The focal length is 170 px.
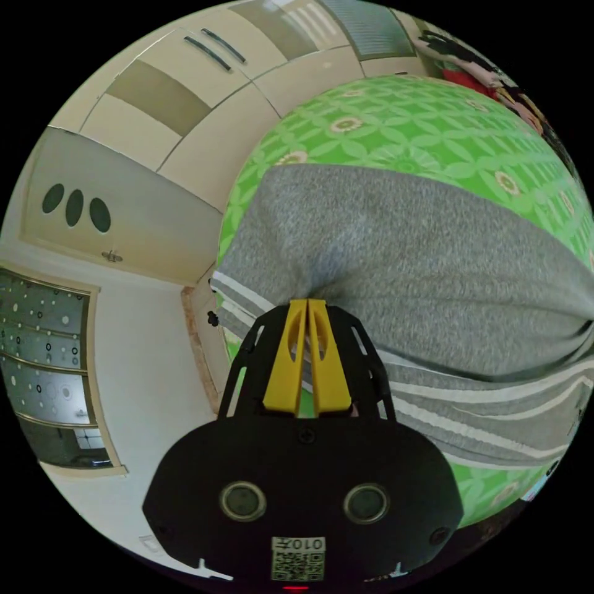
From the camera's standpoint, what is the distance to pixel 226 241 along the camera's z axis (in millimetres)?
292

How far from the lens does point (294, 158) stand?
0.26 m

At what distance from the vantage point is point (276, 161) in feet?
0.94
